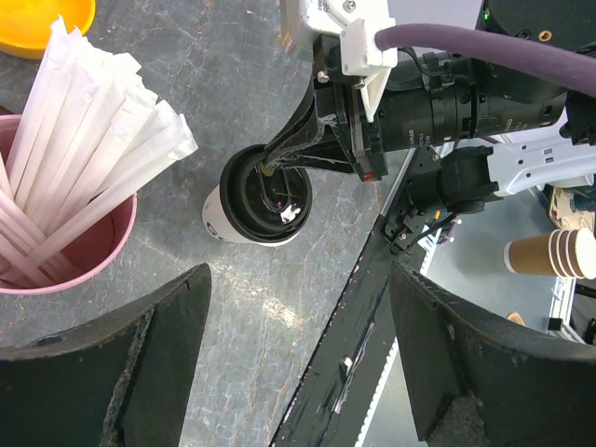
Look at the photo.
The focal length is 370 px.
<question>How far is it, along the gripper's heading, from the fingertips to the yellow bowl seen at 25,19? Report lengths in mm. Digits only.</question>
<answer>275</answer>
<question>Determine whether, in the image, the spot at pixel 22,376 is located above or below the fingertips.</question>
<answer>Below.</answer>
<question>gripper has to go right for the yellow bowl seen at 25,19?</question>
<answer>No.</answer>
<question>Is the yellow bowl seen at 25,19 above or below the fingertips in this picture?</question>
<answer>Above.</answer>
